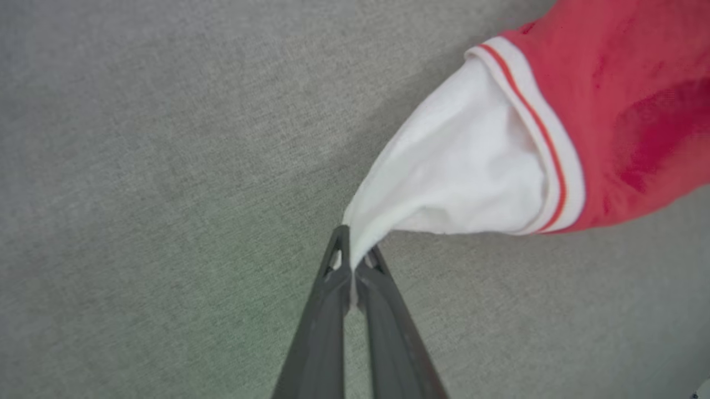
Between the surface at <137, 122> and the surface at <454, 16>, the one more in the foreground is the surface at <137, 122>.
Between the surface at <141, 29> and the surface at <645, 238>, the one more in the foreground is the surface at <141, 29>.
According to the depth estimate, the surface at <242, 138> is 0.154 m from the camera.
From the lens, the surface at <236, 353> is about 0.136 m away.
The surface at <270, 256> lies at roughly 0.146 m from the camera.
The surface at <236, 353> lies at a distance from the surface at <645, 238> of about 0.295 m.
